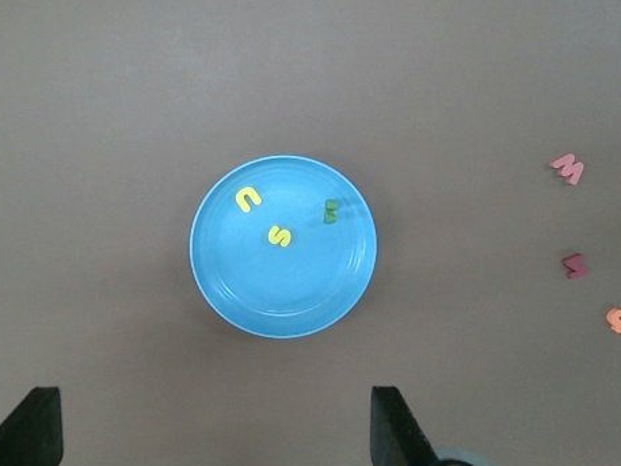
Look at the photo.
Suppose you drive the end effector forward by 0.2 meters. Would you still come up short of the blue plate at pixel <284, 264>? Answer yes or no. Yes.
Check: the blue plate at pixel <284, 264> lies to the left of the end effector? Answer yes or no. No.
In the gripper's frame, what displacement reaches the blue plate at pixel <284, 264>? 0.046 meters to the right; 0.045 meters down; 0.408 meters forward.
